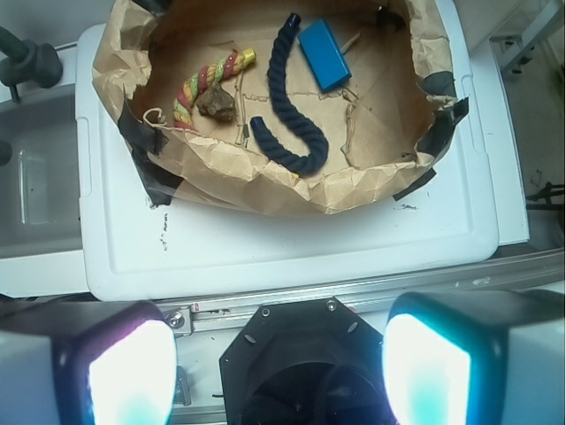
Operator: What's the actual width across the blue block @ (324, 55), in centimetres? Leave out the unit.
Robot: 3.3
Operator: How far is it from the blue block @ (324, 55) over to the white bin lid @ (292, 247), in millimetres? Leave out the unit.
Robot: 192
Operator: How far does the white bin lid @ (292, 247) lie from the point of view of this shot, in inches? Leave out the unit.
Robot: 11.4
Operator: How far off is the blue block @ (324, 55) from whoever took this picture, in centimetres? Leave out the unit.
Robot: 28.2
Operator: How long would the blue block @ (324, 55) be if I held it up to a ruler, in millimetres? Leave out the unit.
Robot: 67
